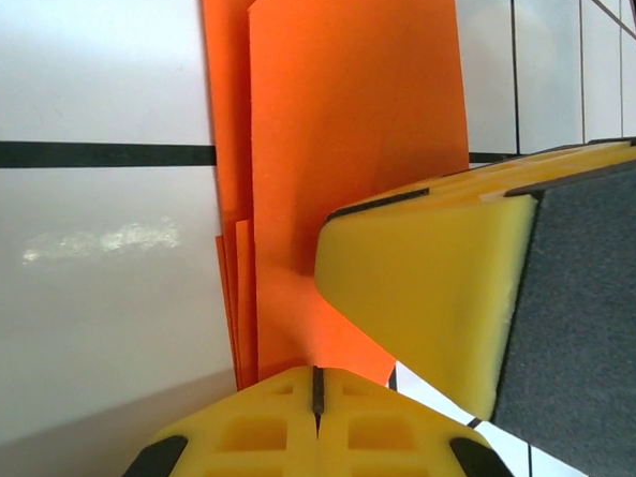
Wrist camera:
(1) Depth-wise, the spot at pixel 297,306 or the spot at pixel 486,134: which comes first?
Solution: the spot at pixel 297,306
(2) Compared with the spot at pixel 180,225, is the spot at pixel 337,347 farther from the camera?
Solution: yes
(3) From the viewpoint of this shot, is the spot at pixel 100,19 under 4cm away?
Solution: no
